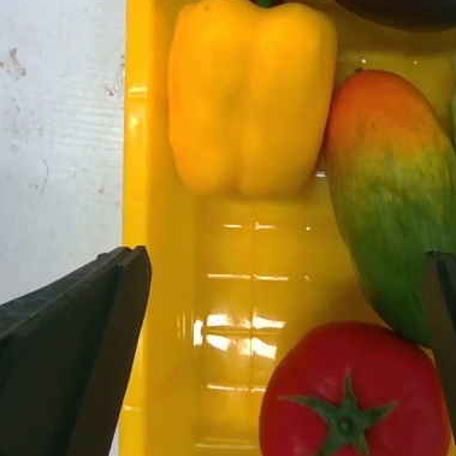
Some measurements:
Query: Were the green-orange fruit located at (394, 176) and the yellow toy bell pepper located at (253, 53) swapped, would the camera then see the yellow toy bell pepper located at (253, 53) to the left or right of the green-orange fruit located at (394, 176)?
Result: right
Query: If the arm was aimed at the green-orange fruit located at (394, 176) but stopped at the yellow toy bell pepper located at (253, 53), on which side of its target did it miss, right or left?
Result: left
